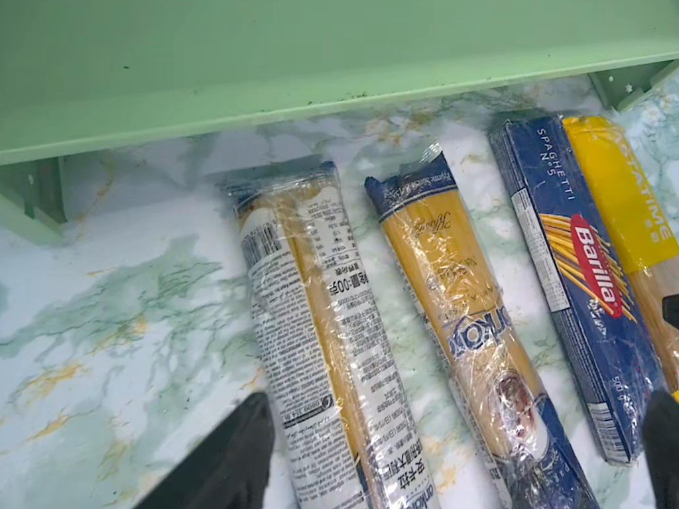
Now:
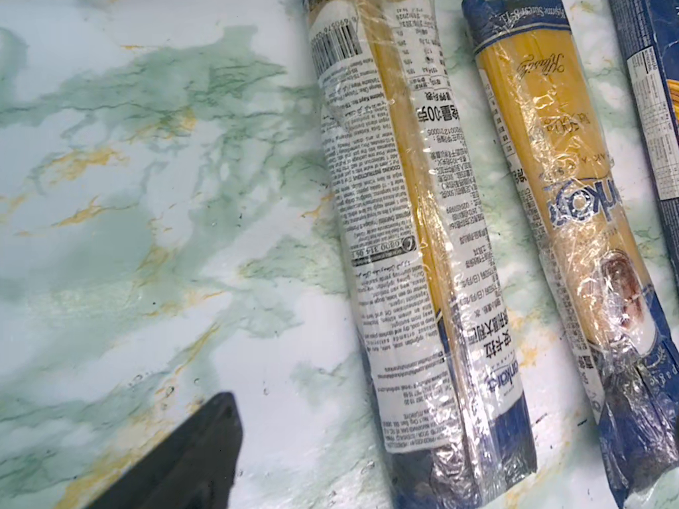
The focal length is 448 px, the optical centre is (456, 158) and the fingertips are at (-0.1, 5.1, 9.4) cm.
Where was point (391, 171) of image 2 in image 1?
[309, 343]
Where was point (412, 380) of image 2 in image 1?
out of view
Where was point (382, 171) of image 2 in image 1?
[302, 344]
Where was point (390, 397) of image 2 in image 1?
out of view
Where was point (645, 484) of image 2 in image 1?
out of view
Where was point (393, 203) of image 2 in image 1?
[312, 370]
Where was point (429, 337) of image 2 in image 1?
[349, 481]
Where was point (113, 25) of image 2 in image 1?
[78, 258]
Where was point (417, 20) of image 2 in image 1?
[326, 210]
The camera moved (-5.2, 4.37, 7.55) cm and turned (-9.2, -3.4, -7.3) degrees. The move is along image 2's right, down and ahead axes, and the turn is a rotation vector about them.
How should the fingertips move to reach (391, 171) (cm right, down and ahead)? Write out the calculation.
Match in image 1: (309, 343)
Lens distortion: small, but non-square pixels can throw off triangulation
Depth ≈ 21.9 cm
Right of the camera = (x − centre x) × depth / focal length = (391 − 456) × 21.9 / 448 = -3.2 cm
Down from the camera = (y − centre y) × depth / focal length = (171 − 158) × 21.9 / 448 = 0.6 cm
Offset = (right, down, depth) − fingertips = (-3.2, 0.6, 21.9) − (-0.1, 5.1, 9.4) = (-3.1, -4.5, 12.5) cm
Would closing now pinch that exact spot? no
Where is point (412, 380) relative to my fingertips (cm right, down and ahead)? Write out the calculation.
Match in image 1: out of view, so can't triangulate
Depth ≈ 20.7 cm
Right of the camera ≈ -2.0 cm
Down from the camera ≈ 9.6 cm
Offset = (right, down, depth) − fingertips = (-2.0, 9.6, 20.7) − (-0.1, 5.1, 9.4) = (-1.9, 4.5, 11.3) cm
Would closing now pinch that exact spot? no
